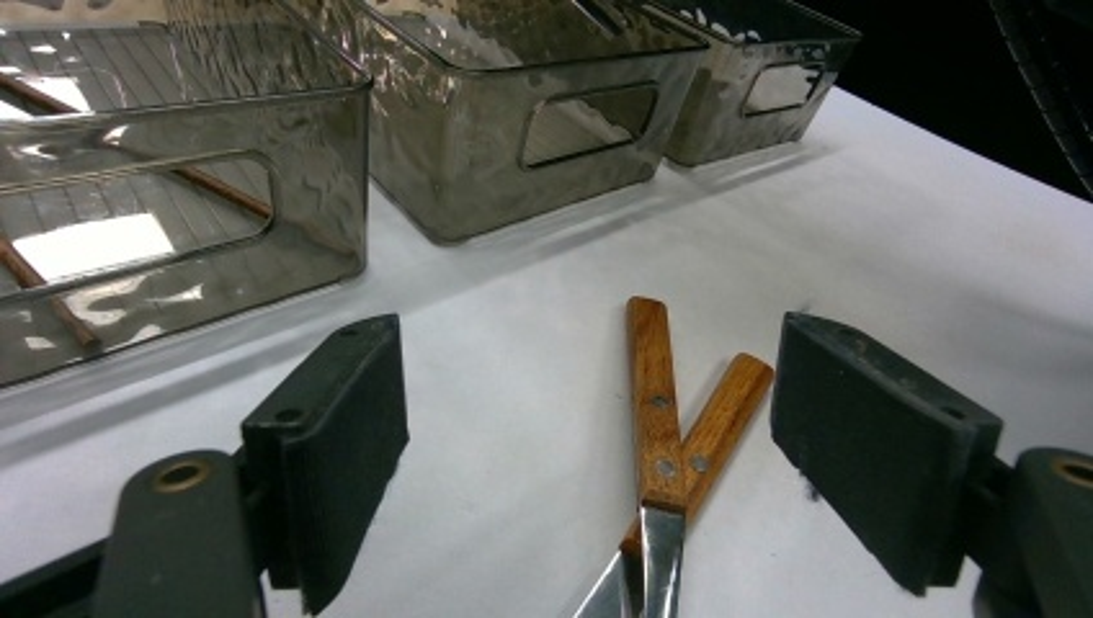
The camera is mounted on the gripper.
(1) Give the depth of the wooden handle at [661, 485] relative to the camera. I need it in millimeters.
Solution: 151
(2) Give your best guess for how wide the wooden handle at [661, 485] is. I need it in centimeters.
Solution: 1.3
